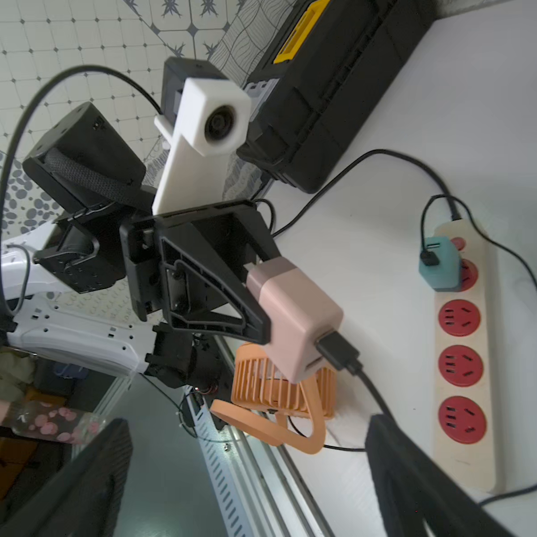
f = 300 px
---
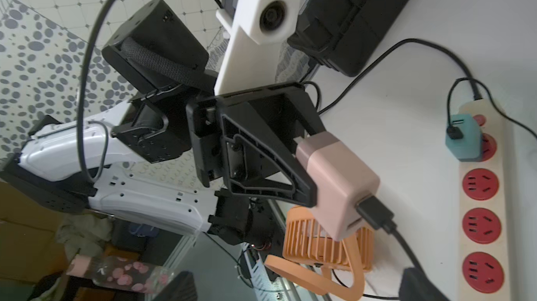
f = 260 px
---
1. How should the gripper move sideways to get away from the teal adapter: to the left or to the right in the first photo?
left
